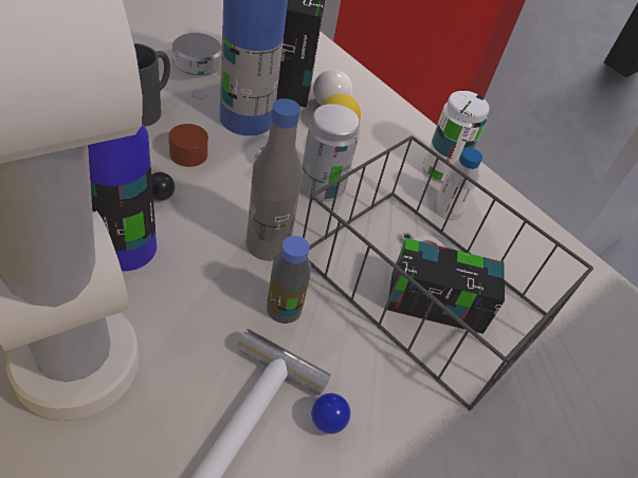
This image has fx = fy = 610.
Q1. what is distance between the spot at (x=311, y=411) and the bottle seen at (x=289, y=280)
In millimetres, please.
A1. 144

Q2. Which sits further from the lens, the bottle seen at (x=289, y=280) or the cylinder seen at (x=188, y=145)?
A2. cylinder

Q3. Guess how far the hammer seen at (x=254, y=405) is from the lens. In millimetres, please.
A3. 649

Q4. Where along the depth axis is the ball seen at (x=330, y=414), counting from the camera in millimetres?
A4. 639

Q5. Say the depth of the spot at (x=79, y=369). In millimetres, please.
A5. 616

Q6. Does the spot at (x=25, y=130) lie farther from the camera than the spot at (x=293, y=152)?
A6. No.

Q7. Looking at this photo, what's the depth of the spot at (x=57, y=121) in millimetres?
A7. 276

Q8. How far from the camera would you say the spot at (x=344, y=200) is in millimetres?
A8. 906

